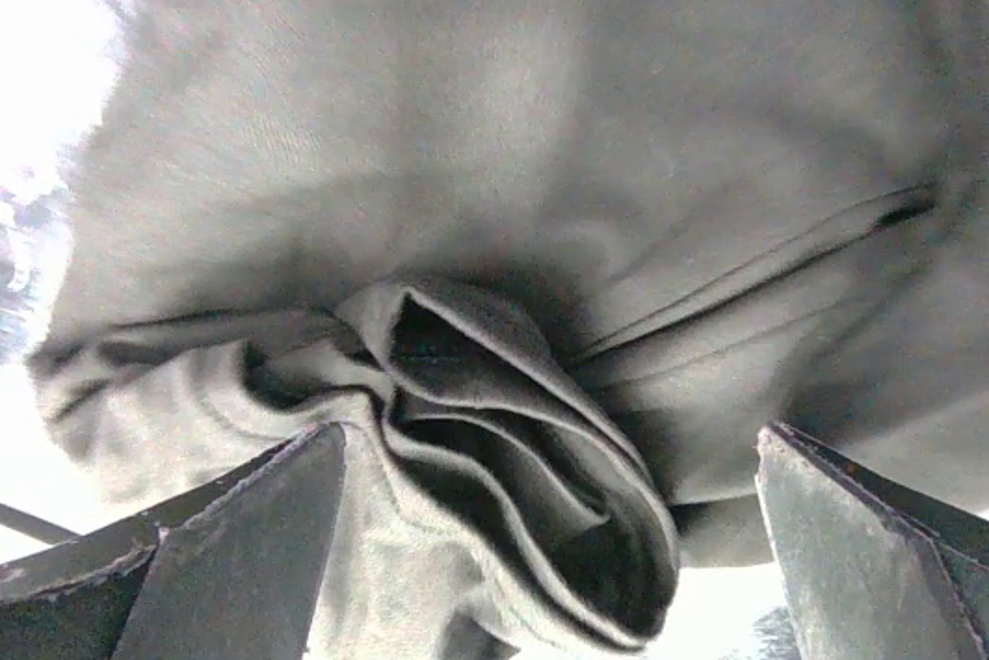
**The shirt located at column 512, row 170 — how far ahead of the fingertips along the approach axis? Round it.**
approx. 4 cm

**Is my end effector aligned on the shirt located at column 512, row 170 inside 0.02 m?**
no

